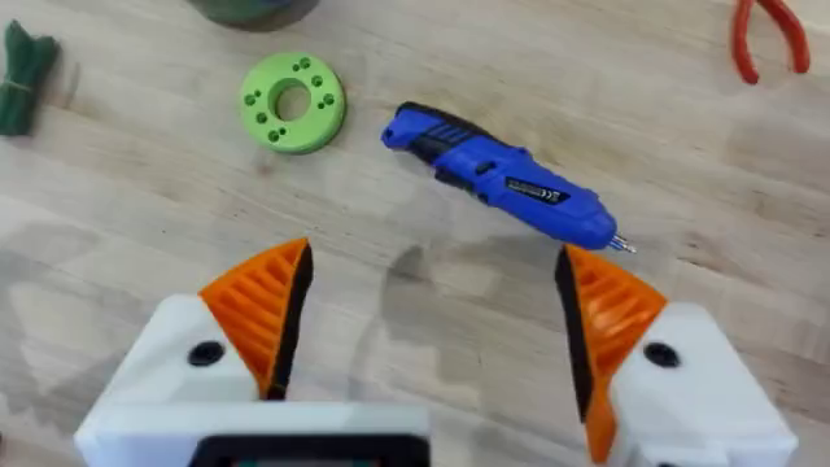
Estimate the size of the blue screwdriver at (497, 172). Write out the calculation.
Actual size ≈ 19.8 cm
Edges: (393, 120), (616, 231)
Apparent size = √((616 − 393)² + (231 − 120)²) = 249 px
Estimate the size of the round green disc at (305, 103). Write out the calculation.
Actual size ≈ 9.1 cm
Edges: (240, 103), (345, 103)
Apparent size = 345 − 240 = 105 px
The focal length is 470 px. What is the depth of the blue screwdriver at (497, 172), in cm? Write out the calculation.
Distance from the camera = focal length × actual size ÷ apparent size = 470 × 19.8 ÷ 249 = 37.4 cm
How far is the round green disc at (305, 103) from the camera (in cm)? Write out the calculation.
Distance from the camera = focal length × actual size ÷ apparent size = 470 × 9.1 ÷ 105 = 40.7 cm
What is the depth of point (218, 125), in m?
0.431
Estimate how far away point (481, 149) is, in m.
0.380
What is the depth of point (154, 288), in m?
0.424
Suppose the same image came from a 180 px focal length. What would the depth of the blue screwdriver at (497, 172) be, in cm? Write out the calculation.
Distance from the camera = focal length × actual size ÷ apparent size = 180 × 19.8 ÷ 249 = 14.3 cm
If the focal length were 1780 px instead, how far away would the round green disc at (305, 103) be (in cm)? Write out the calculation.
Distance from the camera = focal length × actual size ÷ apparent size = 1780 × 9.1 ÷ 105 = 154.3 cm
